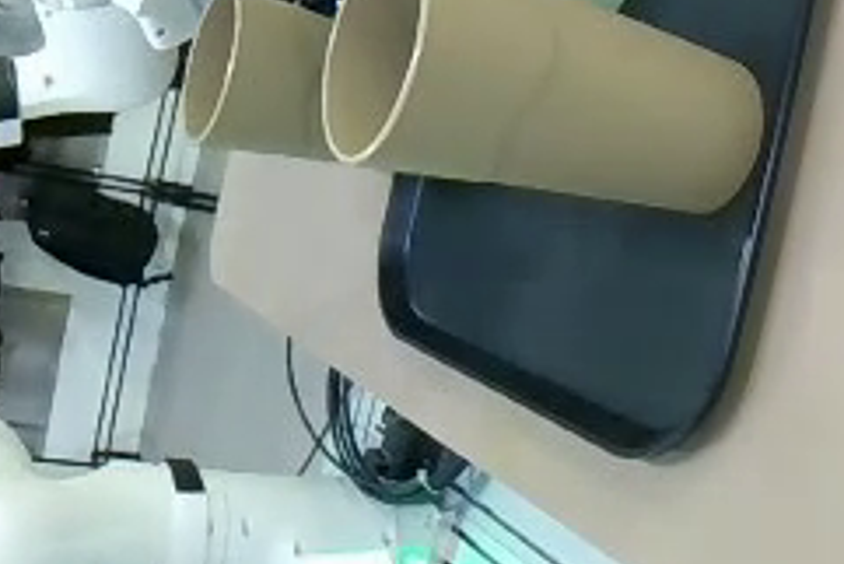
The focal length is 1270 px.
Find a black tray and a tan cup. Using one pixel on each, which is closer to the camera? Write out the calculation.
Black tray: at (600, 313), depth ≈ 57.9 cm
Tan cup: at (467, 71), depth ≈ 42.2 cm
Comparison: 42.2 < 57.9
Answer: tan cup
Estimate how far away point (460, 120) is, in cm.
43.0
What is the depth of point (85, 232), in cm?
407.6
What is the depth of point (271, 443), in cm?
337.0
